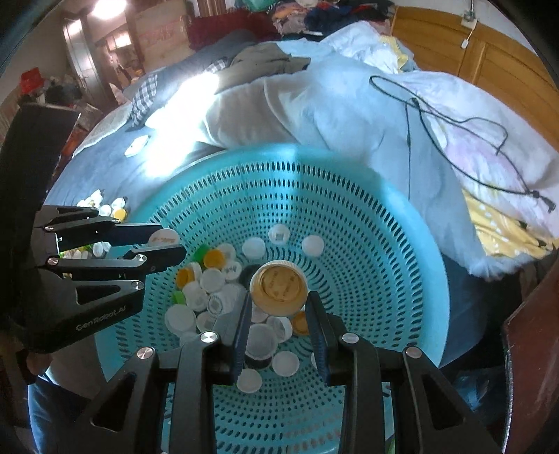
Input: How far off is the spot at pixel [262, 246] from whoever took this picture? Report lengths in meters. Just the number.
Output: 0.301
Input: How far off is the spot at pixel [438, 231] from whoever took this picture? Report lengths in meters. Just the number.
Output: 0.235
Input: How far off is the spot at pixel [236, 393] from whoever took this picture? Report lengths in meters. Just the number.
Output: 0.201
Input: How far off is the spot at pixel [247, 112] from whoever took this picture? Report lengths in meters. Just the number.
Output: 0.460
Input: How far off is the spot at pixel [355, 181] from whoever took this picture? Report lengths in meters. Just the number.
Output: 0.230
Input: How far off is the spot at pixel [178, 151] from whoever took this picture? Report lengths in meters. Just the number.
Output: 0.496
